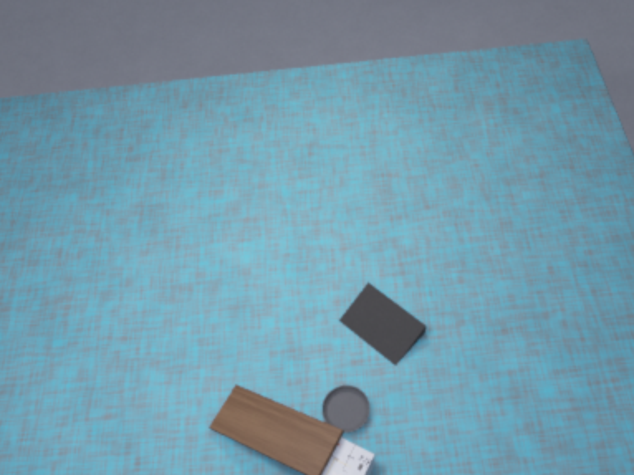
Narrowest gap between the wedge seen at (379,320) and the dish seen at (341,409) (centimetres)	5.3cm
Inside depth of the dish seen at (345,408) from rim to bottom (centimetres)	0.7cm
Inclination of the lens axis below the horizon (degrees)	57°
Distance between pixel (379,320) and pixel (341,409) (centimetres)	12.2cm
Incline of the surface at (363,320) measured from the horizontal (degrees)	19°
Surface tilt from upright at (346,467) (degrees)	90°
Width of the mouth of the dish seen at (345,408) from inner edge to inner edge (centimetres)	5.4cm
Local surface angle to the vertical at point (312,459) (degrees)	76°
